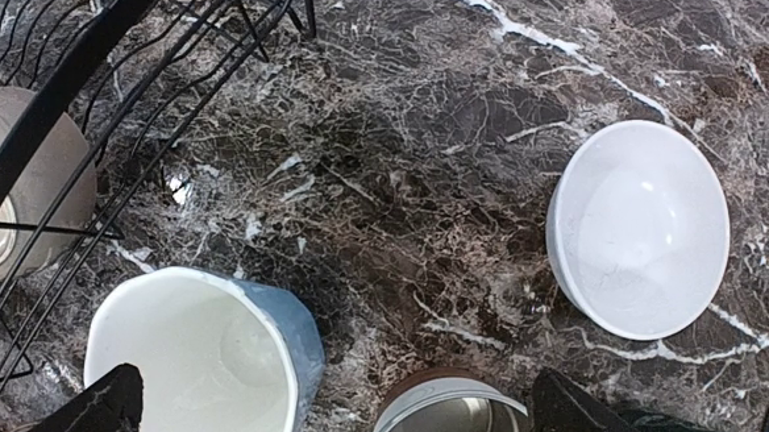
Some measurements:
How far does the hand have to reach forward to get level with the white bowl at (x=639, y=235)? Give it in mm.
123 mm.
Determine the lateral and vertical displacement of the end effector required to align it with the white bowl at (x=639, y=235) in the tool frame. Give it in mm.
Right by 178 mm, down by 43 mm.
